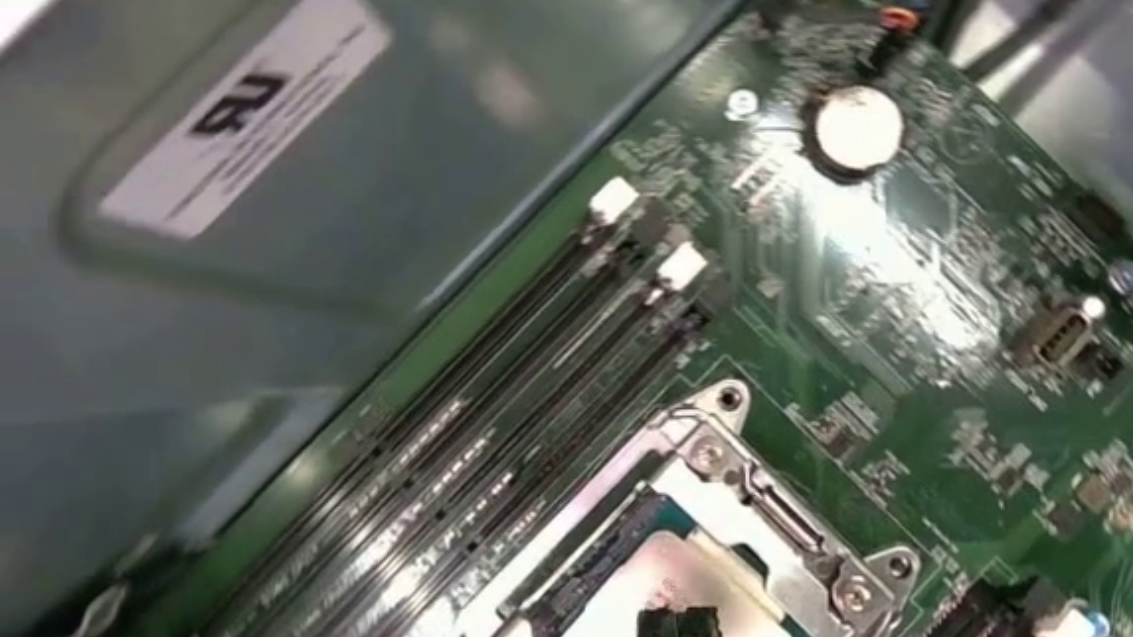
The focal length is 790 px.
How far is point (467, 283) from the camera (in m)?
0.183
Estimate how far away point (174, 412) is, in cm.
11.7
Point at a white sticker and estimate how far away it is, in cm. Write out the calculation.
Location: (331, 36)
Endpoints: (141, 226), (364, 2)
Size in the image = √((364 − 141)² + (226 − 2)²) = 316 px
True size ≈ 3.0 cm
Distance = focal length × true size ÷ size in the image = 790 × 3.0 ÷ 316 = 7.5 cm
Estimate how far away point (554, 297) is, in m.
0.182
